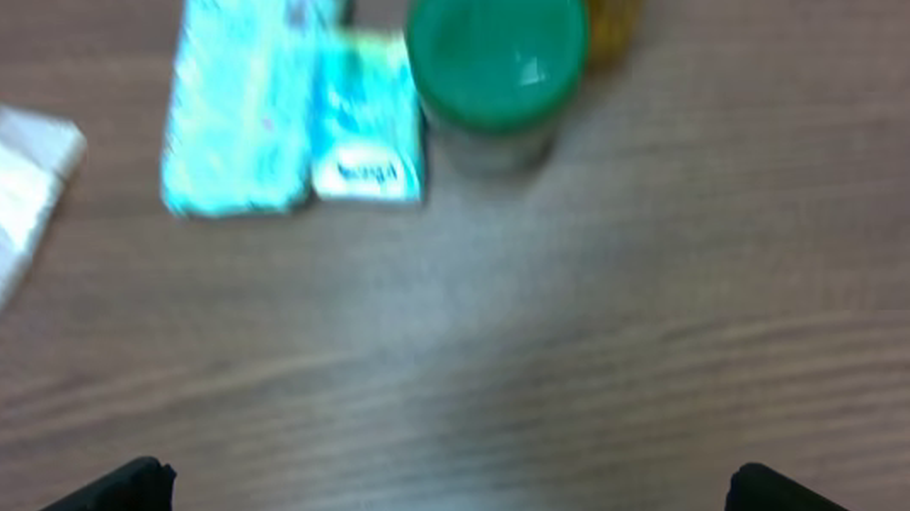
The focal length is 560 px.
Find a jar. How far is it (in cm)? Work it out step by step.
Location: (496, 33)
Opposite edges: (414, 78), (580, 78)
Span in pixels = 580 - 414 = 166 px
Physical span ≈ 5.8 cm
Distance from the camera = focal length · physical span / span in pixels = 560 · 5.8 / 166 = 19.6 cm
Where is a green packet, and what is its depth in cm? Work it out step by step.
Location: (368, 120)
Opposite edges: (367, 34), (367, 200)
Span in pixels = 200 - 34 = 166 px
Physical span ≈ 7.6 cm
Distance from the camera = focal length · physical span / span in pixels = 560 · 7.6 / 166 = 25.6 cm
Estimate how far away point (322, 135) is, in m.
0.250
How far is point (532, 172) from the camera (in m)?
0.275
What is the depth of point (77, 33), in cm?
28.3
